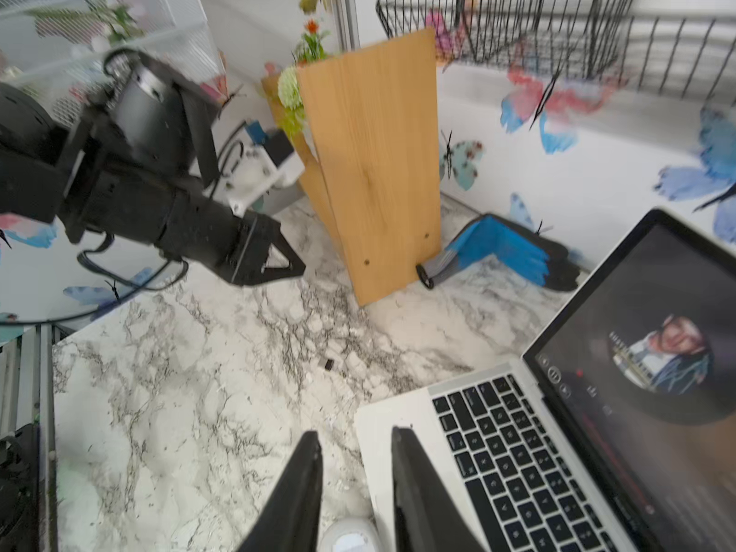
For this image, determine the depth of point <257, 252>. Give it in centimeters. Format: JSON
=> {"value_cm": 25.1}
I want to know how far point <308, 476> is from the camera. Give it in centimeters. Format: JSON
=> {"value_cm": 7.6}
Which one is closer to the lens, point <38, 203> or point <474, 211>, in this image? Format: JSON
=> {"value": "point <38, 203>"}
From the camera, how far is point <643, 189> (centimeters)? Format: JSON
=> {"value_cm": 39.4}
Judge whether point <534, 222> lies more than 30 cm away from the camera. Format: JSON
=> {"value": true}
